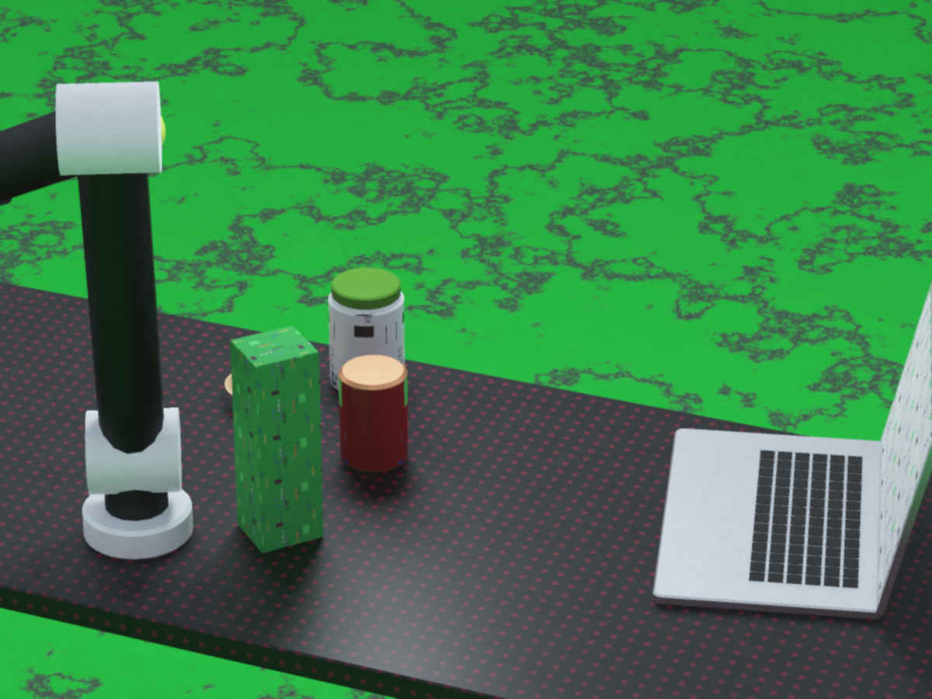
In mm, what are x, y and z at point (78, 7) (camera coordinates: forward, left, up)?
(6332, 787, 696)

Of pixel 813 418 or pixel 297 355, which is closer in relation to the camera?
pixel 297 355

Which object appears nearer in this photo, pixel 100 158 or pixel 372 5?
pixel 100 158

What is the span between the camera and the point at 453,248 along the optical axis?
5383mm

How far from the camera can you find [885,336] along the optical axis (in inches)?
200.90

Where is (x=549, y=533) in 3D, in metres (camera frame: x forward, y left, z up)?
(3.275, -0.088, -0.194)

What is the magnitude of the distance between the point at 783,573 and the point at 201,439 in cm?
68.2

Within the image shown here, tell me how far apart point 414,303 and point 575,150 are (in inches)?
26.33

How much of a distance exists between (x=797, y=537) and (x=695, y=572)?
12.8 centimetres

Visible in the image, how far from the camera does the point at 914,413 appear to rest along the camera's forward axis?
10.495ft

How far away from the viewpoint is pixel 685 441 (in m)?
3.420

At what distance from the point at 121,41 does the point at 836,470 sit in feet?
10.184

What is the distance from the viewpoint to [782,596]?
10.334ft

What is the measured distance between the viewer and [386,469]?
3.381 metres

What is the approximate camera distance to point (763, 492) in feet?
10.905

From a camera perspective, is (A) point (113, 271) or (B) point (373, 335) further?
(B) point (373, 335)

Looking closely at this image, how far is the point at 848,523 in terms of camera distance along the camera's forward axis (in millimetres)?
3270
